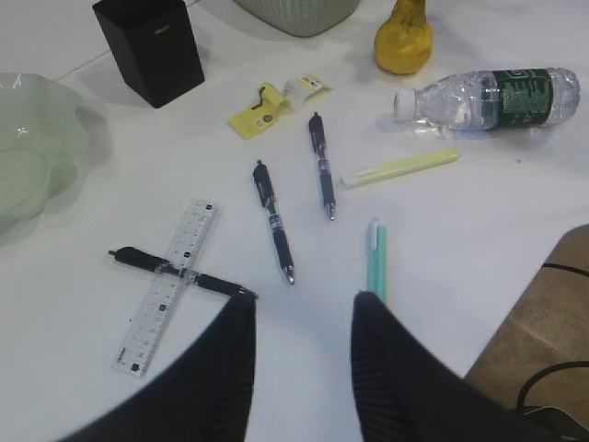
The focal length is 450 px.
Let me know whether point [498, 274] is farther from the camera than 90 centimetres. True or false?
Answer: false
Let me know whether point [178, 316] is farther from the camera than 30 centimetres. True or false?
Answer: true
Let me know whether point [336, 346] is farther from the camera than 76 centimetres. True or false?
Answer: false
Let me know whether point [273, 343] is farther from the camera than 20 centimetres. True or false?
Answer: true
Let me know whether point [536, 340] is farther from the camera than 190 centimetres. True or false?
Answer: false
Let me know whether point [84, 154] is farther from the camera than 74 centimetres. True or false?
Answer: false
